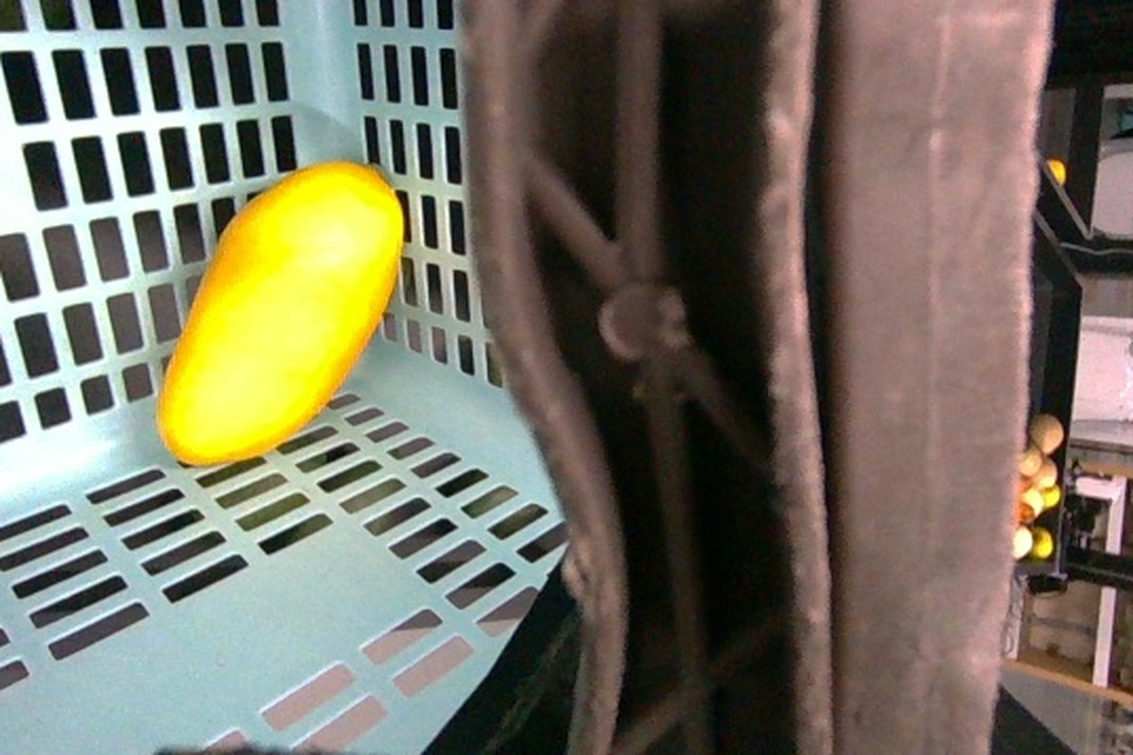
### Width of the yellow mango at pixel x=281, y=315 please. No need to be exact.
~58 millimeters

### What's the overall length of the yellow mango at pixel x=281, y=315? No need to be exact.
~115 millimeters

### Work out how far the yellow mango at pixel x=281, y=315 is from the camera's viewpoint. No need to be exact.
~286 millimeters

